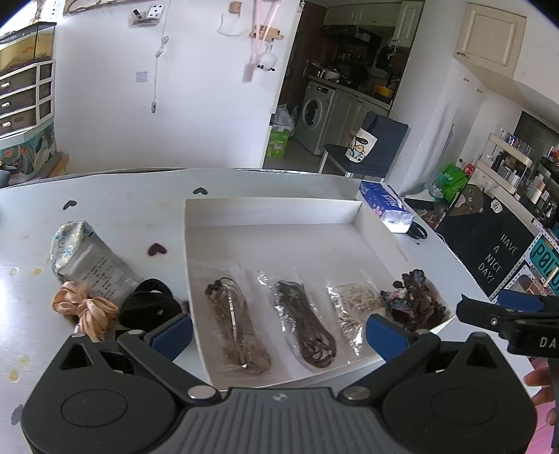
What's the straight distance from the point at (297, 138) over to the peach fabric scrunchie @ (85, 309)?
340.1 centimeters.
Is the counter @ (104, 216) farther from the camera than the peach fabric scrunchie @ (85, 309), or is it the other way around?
The counter.
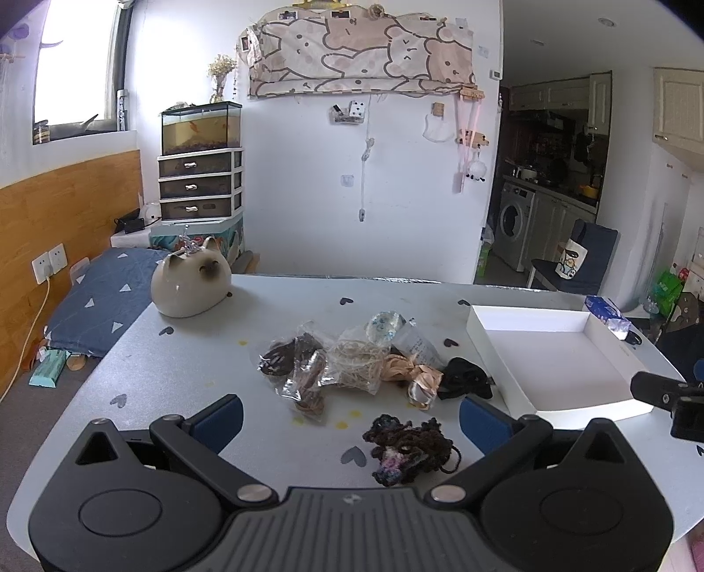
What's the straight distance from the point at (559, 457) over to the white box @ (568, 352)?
58.9 centimeters.
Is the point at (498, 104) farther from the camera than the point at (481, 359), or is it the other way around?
The point at (498, 104).
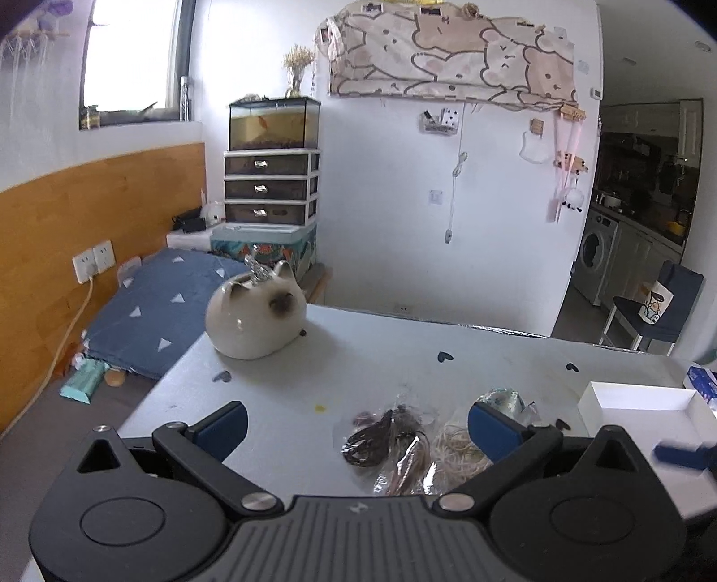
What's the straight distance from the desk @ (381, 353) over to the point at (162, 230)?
108.0 centimeters.
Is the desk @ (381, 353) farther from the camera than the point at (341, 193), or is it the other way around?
The point at (341, 193).
